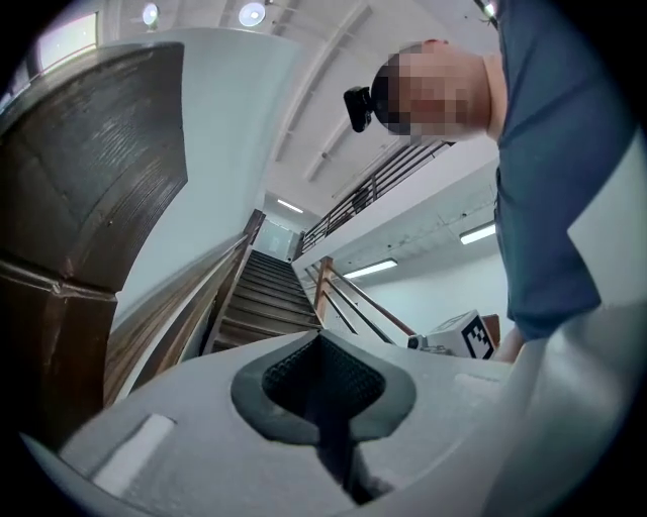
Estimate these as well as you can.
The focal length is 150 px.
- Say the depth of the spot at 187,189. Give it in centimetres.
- roughly 33.2 centimetres
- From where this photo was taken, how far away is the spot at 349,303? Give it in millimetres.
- roughly 1739 millimetres
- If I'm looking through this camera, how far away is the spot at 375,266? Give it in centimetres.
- roughly 239.3 centimetres
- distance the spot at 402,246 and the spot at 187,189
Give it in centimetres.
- roughly 261.6 centimetres
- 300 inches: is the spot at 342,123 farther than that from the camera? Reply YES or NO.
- NO
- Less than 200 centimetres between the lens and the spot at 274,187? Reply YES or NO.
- NO
